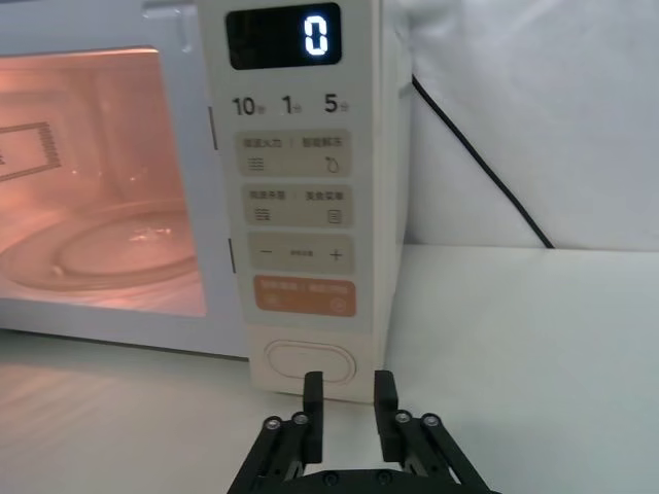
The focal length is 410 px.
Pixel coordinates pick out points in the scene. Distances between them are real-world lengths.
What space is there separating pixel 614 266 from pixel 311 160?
398mm

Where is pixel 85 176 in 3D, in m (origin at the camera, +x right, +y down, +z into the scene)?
(-0.329, -0.099, 0.546)

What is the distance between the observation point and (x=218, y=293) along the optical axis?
24.6cm

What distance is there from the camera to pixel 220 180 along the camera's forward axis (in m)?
0.212

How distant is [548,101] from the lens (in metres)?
0.418

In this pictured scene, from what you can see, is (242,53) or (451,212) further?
(451,212)

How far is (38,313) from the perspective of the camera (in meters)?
0.324

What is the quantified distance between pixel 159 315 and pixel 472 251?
14.04 inches

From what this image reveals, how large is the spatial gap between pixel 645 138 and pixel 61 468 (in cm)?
56.5

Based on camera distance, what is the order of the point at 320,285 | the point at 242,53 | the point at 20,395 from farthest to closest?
the point at 20,395 → the point at 320,285 → the point at 242,53

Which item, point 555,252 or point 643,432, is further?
point 555,252

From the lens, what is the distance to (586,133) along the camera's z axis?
16.61 inches

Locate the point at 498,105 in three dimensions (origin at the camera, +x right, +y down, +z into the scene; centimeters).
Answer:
(18.3, -15.5, 43.2)

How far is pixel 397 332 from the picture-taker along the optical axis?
1.127 feet

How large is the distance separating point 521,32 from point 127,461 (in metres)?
0.488

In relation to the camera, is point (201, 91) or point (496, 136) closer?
point (201, 91)

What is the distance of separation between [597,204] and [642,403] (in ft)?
0.853

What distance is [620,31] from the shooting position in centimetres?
38.0

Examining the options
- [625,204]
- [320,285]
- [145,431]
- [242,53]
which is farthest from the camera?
[625,204]

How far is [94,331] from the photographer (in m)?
0.311

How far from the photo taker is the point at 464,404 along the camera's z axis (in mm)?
268

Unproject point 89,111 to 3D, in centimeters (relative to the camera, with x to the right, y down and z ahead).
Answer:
(-31.1, -17.9, 52.1)

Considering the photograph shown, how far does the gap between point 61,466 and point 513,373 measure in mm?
300
